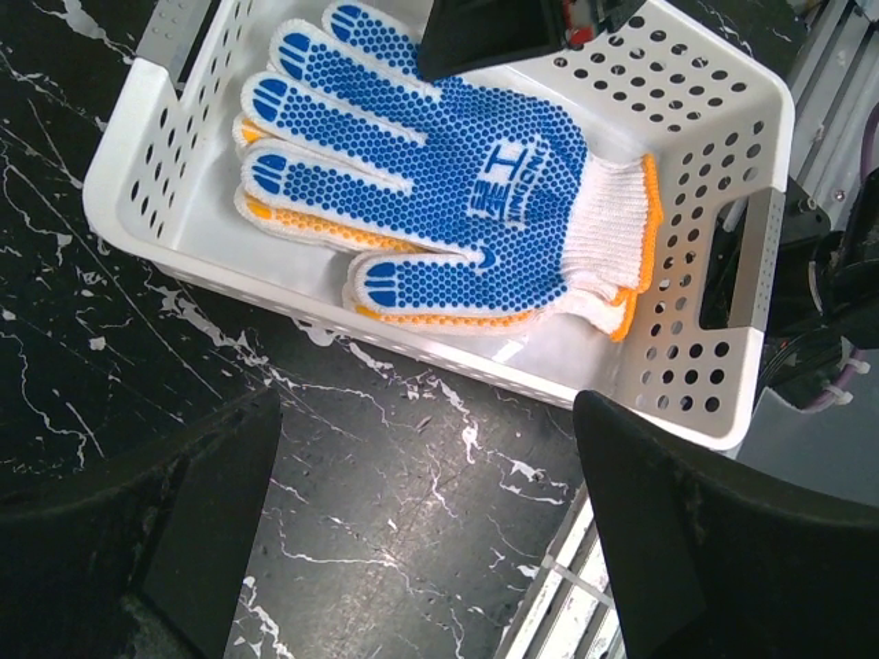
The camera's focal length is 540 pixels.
With sorted(objs, key=lambda o: -o.x), would the basket at pixel x=661, y=88 appear after or before a detection at the image's centre column?
before

Would swinging the camera right bring the basket at pixel x=661, y=88 closer to the middle of the image?
yes

